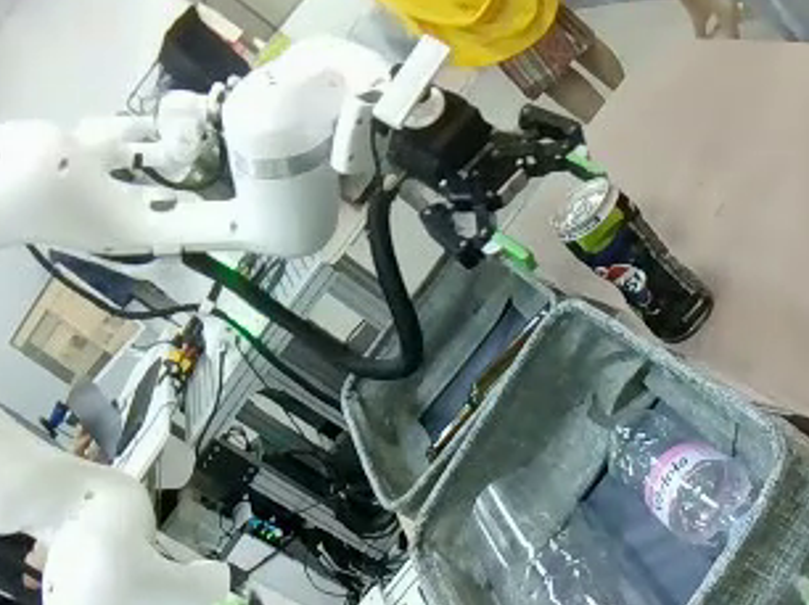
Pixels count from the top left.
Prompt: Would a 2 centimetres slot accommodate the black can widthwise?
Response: no

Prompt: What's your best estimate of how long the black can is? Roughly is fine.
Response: 14 centimetres

